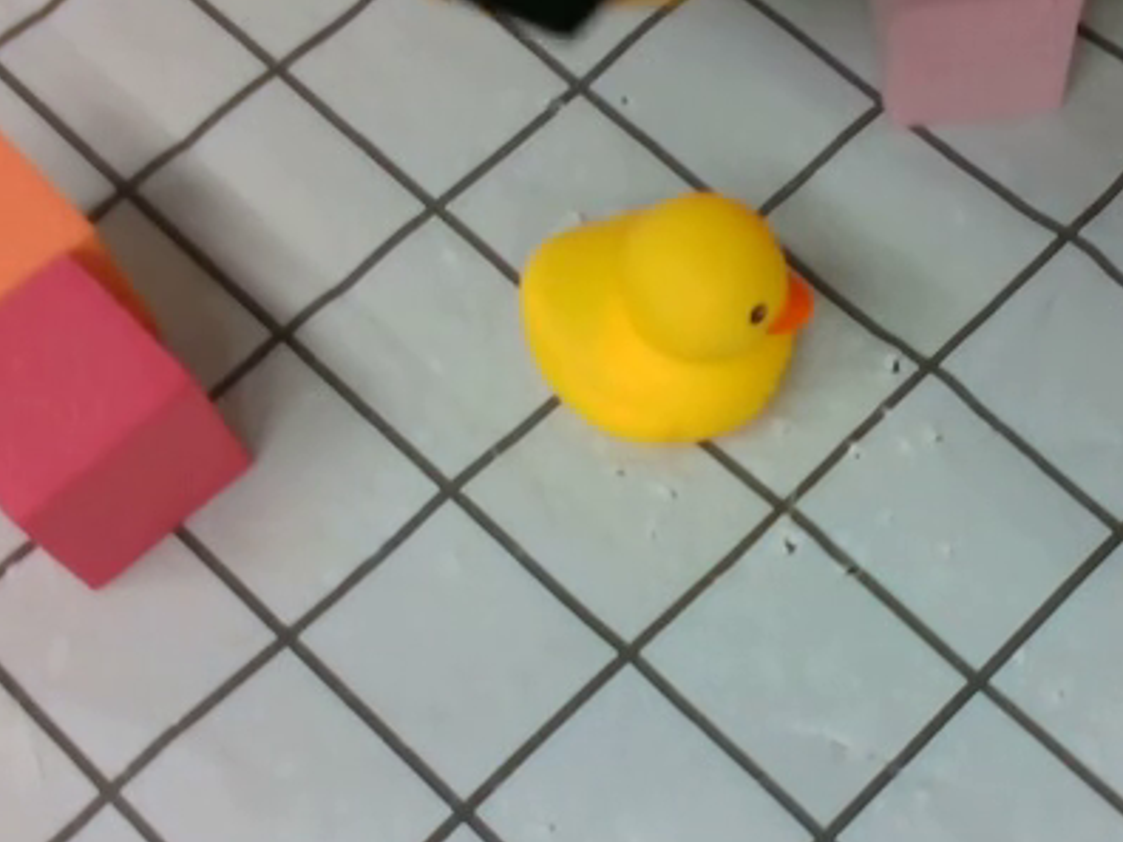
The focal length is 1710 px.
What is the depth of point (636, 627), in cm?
30.8
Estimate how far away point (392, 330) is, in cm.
33.1
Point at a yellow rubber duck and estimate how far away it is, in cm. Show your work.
Pixel: (665, 313)
Endpoints: (538, 365), (807, 283)
Span in the image = sqrt((807 - 538)^2 + (365 - 283)^2) = 281 px
True span ≈ 5.1 cm
Depth = focal length * true span / span in the image = 1710 * 5.1 / 281 = 31.0 cm
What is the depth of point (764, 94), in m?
0.349
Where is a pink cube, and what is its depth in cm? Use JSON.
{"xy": [52, 398], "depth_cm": 28.9}
